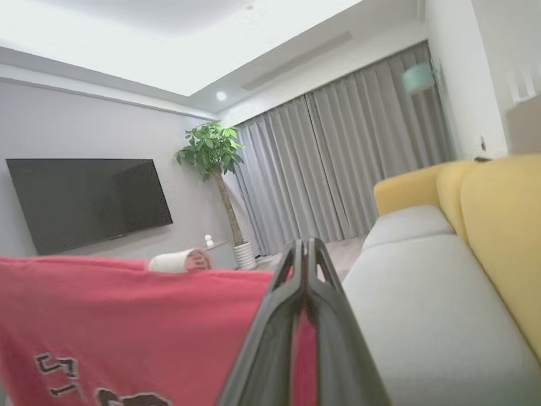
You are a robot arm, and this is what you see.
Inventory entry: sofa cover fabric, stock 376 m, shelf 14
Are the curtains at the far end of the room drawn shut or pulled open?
The curtains are drawn shut.
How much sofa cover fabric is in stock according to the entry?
376 m
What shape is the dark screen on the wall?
The screen is rectangular.
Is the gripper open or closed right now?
It looks closed.
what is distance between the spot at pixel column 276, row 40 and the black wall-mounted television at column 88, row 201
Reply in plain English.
Around 2.32 meters.
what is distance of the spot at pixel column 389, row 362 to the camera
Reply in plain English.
Estimated at 0.56 meters.
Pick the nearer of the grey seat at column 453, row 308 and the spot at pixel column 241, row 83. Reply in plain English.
The closer one is the grey seat at column 453, row 308.
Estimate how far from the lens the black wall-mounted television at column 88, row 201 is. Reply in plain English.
Somewhere near 2.38 meters.
